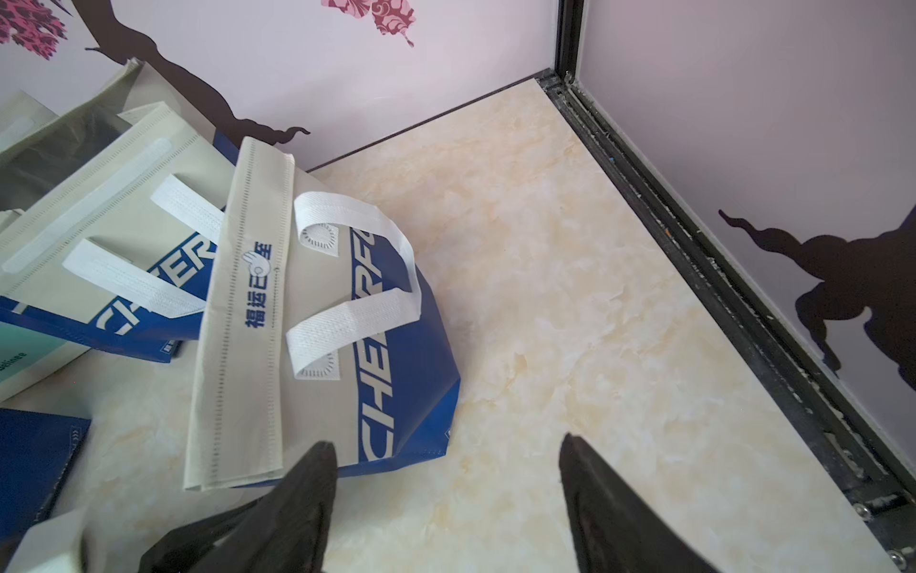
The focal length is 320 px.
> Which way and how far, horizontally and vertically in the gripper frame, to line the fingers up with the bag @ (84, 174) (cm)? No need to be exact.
Move the gripper 30cm left and 4cm up.
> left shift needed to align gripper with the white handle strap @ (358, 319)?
yes
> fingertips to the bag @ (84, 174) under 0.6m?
yes
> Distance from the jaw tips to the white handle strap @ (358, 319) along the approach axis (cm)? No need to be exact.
11cm ahead.
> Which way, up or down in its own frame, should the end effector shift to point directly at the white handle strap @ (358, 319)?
It's down in the gripper's frame.
